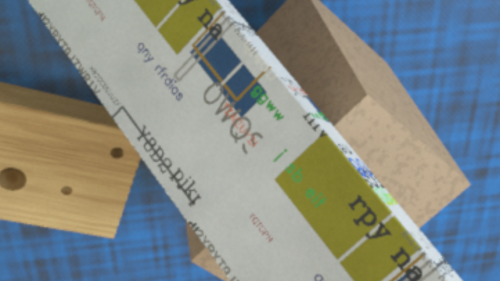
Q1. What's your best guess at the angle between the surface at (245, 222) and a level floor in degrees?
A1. 50

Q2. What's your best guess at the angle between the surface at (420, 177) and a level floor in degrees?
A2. 0

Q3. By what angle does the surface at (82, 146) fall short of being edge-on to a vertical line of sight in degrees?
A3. 90

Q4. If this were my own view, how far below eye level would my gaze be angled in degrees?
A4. 56

